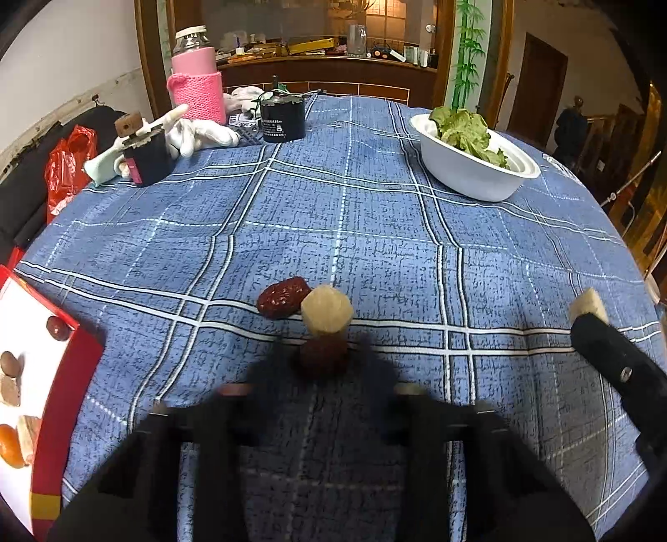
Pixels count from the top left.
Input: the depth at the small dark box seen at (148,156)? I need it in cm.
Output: Somewhere near 21.9 cm.
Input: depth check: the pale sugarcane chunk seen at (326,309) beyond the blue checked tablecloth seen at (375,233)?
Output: No.
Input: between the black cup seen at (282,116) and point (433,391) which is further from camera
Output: The black cup seen at (282,116), I'd say.
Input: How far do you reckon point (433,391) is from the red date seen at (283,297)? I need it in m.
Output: roughly 0.091 m
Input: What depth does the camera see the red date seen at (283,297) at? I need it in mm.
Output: Roughly 132 mm.
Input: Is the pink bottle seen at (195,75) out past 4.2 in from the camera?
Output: Yes.
